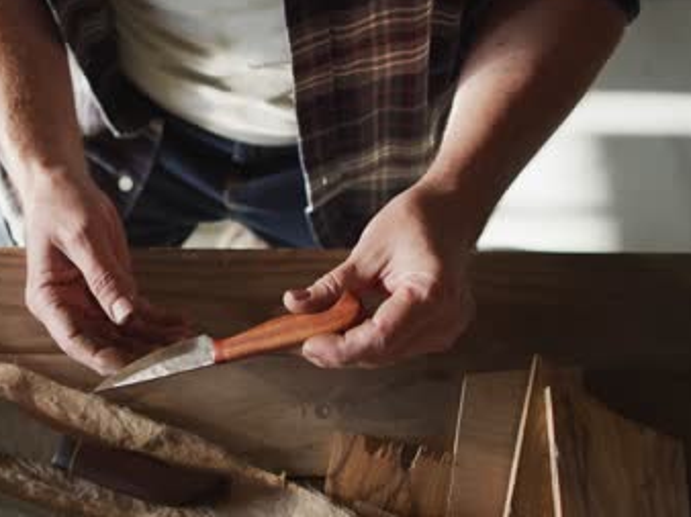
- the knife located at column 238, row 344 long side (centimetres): 19
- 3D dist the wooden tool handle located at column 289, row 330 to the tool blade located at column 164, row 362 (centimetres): 9
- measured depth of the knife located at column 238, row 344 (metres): 0.94
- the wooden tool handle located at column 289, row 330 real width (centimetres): 2
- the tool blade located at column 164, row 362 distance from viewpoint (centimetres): 97
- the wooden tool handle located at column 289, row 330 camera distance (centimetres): 94
